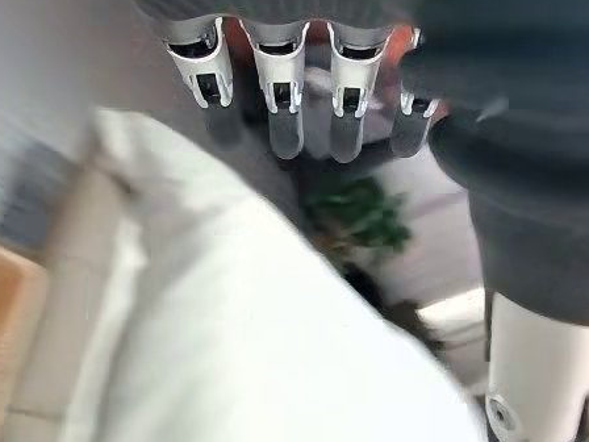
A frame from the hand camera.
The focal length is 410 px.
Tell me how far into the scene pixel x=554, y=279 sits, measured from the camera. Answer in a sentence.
The camera sees pixel x=554, y=279 at a depth of 6.1 cm.
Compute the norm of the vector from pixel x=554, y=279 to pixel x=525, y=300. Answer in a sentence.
The direct distance between pixel x=554, y=279 and pixel x=525, y=300 works out to 0.7 cm.
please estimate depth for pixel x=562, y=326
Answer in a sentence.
Pixel x=562, y=326 has a depth from the camera of 6.4 cm.
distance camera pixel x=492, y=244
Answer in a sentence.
From the lens, pixel x=492, y=244 is about 6.7 cm away.
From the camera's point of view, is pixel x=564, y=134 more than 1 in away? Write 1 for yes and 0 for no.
1
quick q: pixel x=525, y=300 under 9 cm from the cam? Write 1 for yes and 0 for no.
1
